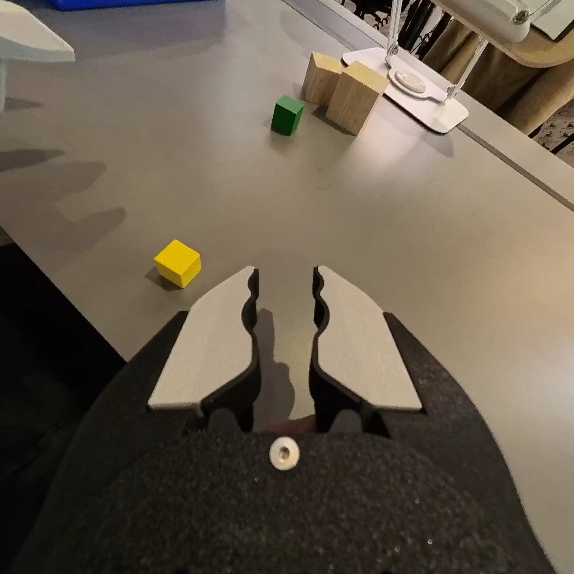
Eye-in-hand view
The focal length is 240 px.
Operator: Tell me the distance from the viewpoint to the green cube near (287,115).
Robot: 263 millimetres
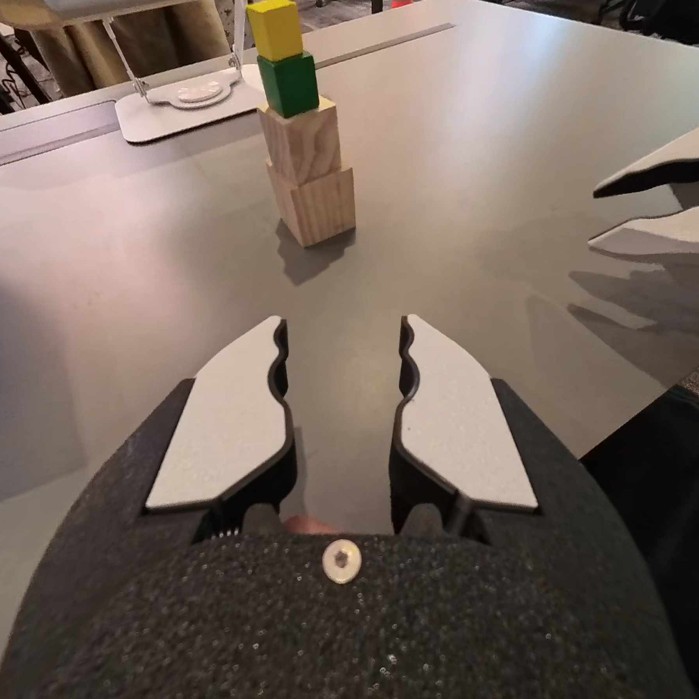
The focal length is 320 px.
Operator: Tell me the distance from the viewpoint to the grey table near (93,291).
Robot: 249 millimetres
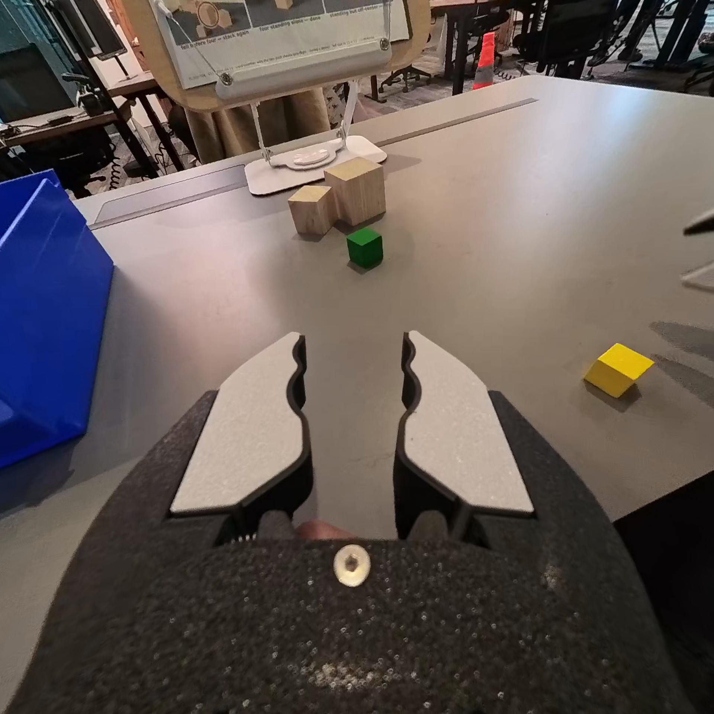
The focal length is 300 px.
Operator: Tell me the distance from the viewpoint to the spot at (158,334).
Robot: 279 millimetres
